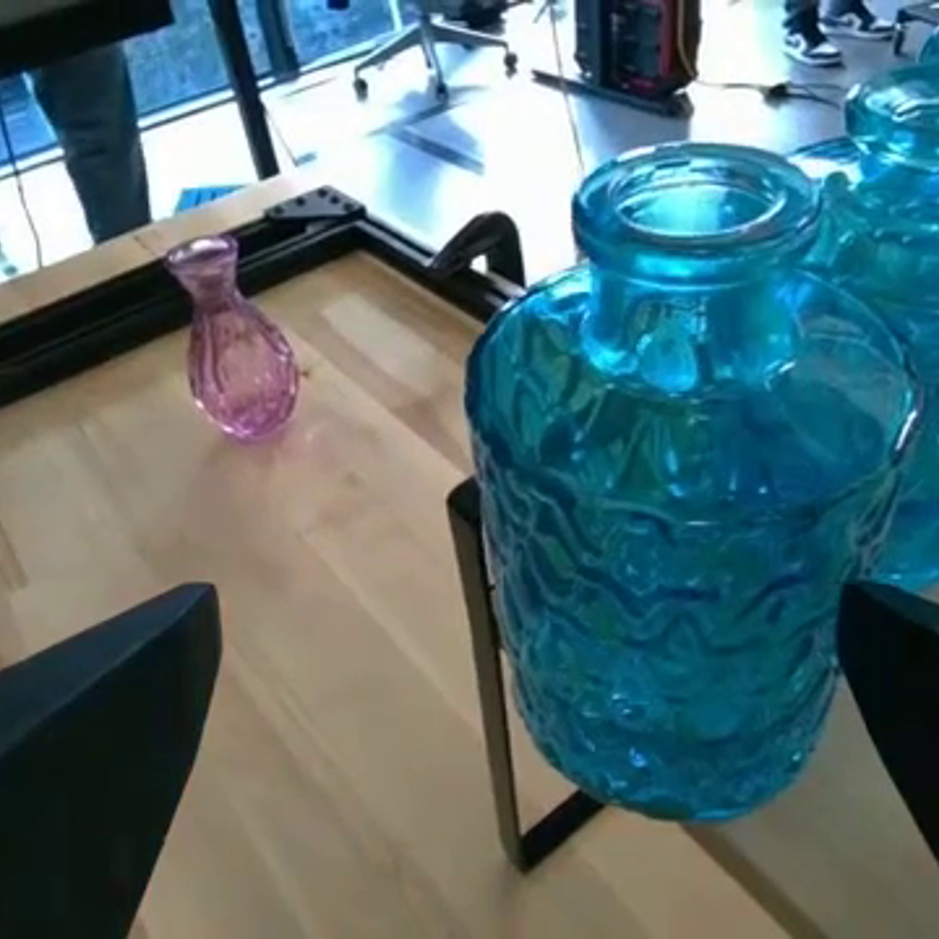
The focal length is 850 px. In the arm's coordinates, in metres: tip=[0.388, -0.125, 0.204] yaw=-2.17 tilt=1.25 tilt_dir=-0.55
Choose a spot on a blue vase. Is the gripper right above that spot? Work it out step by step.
Blue vase: pixel (695, 395)
Going straight down, the gripper lands: below the image
Gap right in the image ≈ 0.022 m
Gap up in the image ≈ 0.014 m
Image right, in the arm's axes = (cos(yaw), sin(yaw)) = (cos(-2.17), sin(-2.17)) = (-0.564, -0.826)
Image up, in the arm's axes = (-sin(yaw), cos(yaw)) = (0.826, -0.564)
Move = gap right × image right + gap up × image up = 0.022 × (-0.564, -0.826) + 0.014 × (0.826, -0.564) = (-0.001, -0.026) m
Goal = tip + move = (0.388, -0.125) + (-0.001, -0.026) = (0.387, -0.151) m
Distance to move = √((-0.001)² + (-0.026)²) = 0.026 m
Lined up (within 0.02 m)? 0.026 ≥ 0.02, so no
